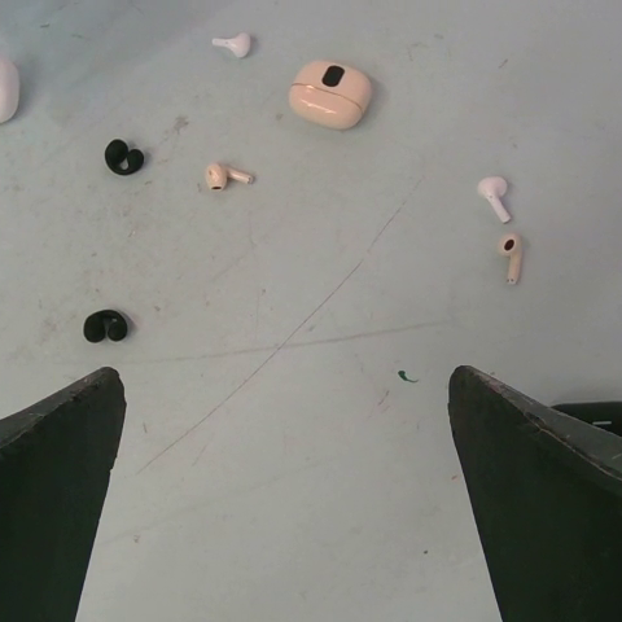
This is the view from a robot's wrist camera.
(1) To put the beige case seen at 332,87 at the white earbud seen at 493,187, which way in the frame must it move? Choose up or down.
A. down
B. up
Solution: A.
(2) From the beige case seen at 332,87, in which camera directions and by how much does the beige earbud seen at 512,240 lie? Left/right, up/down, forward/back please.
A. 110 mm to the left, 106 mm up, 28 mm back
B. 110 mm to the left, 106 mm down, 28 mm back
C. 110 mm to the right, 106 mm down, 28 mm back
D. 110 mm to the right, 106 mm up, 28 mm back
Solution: C.
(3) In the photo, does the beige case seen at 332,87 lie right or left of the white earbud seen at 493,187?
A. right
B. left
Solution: B.
